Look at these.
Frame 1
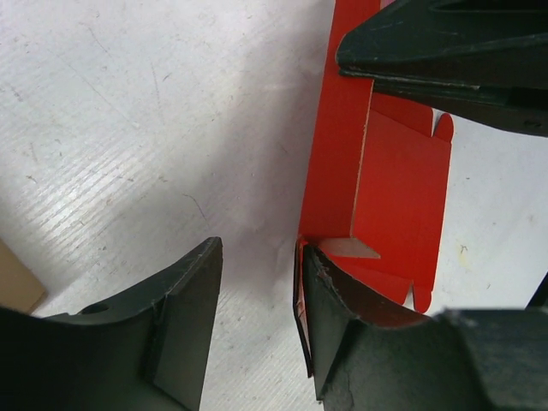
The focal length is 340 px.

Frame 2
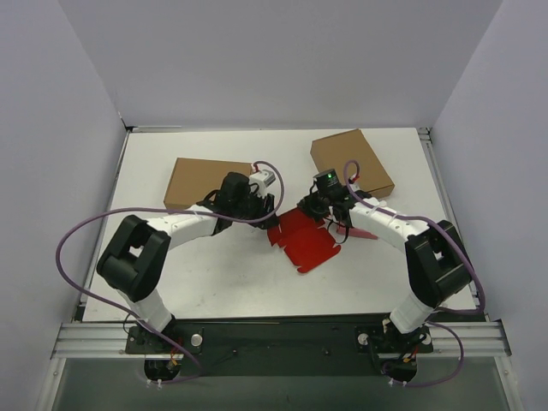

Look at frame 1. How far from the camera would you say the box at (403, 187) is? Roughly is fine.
~26 cm
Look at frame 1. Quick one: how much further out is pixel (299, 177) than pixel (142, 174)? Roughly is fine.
~4 cm
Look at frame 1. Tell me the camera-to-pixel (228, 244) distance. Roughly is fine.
~21 cm
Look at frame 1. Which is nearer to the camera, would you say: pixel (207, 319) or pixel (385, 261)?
Pixel (207, 319)
